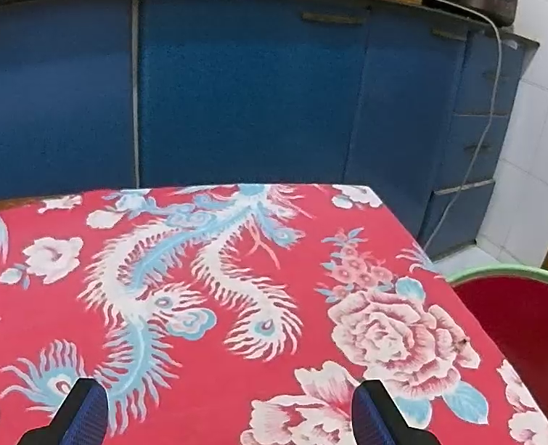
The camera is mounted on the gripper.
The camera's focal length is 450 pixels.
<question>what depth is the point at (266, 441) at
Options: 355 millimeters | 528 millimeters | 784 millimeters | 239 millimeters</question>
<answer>239 millimeters</answer>
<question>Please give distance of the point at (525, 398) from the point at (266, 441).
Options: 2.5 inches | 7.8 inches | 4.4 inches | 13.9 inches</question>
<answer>7.8 inches</answer>
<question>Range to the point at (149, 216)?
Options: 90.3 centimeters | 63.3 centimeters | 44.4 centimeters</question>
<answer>44.4 centimeters</answer>
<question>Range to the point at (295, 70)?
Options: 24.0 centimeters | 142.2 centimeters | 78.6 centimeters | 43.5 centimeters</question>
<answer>78.6 centimeters</answer>
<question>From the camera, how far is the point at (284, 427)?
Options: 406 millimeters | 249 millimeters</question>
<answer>249 millimeters</answer>
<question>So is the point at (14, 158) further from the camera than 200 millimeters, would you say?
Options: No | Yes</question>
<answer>Yes</answer>
